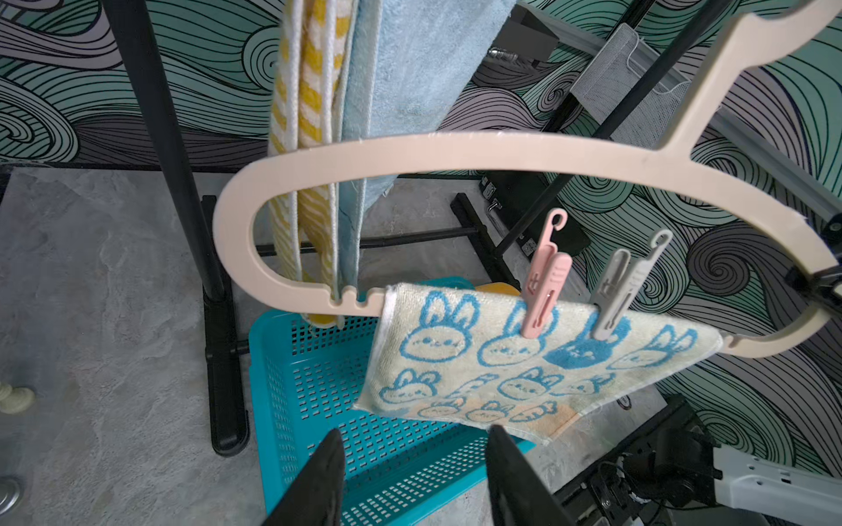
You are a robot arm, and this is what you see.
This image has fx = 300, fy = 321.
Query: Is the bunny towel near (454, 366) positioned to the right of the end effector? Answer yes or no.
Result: Yes
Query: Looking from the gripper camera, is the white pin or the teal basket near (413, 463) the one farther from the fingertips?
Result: The teal basket
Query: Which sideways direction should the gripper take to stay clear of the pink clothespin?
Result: Left
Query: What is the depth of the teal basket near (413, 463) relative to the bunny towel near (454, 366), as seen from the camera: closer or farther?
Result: Farther
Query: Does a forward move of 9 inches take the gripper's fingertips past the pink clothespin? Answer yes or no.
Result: Yes
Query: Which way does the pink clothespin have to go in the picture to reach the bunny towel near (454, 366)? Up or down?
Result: Down
